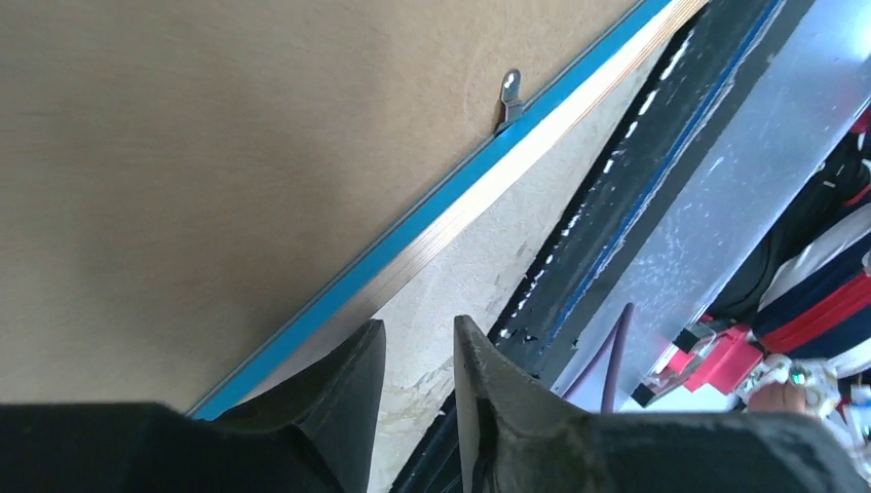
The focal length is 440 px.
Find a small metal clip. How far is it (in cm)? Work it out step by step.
Pixel: (513, 105)
Edge pixels: (508, 127), (516, 69)
Size in pixels = √((516 − 508)² + (127 − 69)²) = 59 px
Actual size ≈ 2.0 cm
Distance from the camera = focal length × actual size ÷ size in pixels = 440 × 2.0 ÷ 59 = 14.9 cm
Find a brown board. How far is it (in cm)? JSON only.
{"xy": [231, 130], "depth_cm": 10.0}
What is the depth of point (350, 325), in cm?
15.7
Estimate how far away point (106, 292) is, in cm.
10.3
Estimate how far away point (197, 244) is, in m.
0.110
